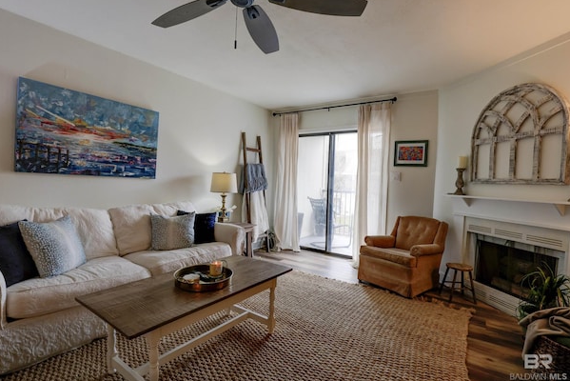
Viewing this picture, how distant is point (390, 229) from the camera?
4039 millimetres

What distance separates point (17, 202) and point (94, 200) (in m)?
0.58

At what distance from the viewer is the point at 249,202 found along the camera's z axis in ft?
14.9

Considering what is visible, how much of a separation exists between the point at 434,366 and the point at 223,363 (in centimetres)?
145

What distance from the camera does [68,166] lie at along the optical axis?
2610mm

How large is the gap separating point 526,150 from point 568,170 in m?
0.39

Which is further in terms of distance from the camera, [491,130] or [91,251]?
[491,130]

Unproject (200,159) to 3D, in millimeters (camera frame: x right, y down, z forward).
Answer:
(-1211, -440, 3890)

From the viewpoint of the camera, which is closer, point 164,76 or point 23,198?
point 23,198

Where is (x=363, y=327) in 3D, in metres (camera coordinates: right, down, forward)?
(0.69, 1.19, 2.36)

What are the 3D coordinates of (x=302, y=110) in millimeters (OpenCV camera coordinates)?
(300, -1413, 4812)

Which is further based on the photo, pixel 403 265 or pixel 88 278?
pixel 403 265

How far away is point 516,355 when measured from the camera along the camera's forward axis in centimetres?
201

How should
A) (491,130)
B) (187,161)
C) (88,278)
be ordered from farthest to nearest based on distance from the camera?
(187,161) → (491,130) → (88,278)

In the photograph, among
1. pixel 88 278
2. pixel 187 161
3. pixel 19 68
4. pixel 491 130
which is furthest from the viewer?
pixel 187 161

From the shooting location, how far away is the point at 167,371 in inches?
67.8

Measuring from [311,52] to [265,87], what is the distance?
1204mm

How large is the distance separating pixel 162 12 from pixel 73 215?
1.92 metres

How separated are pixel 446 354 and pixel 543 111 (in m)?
2.30

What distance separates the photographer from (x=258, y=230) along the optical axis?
15.3ft

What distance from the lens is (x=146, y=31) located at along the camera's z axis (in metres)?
2.47

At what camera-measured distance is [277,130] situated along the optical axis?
508 centimetres

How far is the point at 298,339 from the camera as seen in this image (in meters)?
2.14
